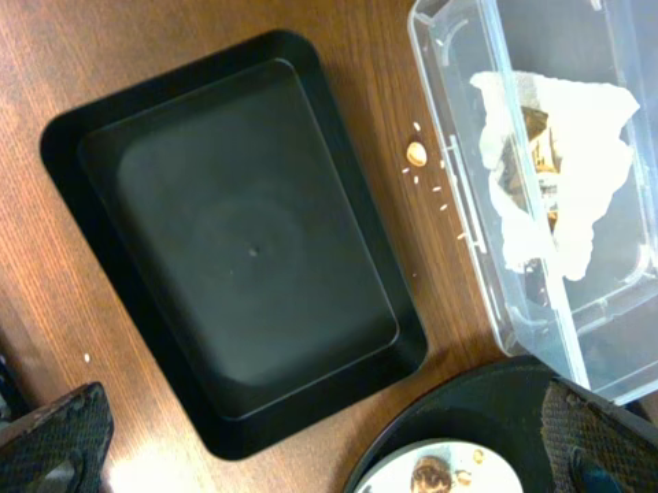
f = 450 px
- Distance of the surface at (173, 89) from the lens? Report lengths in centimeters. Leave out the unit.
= 31.0
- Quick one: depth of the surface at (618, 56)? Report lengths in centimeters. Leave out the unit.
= 37.8
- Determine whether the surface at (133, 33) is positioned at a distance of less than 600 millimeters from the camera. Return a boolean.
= True
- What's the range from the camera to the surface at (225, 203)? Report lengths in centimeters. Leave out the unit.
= 33.8
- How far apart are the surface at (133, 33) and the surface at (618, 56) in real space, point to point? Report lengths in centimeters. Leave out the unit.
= 39.1
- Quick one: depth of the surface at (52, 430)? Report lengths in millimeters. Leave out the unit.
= 75
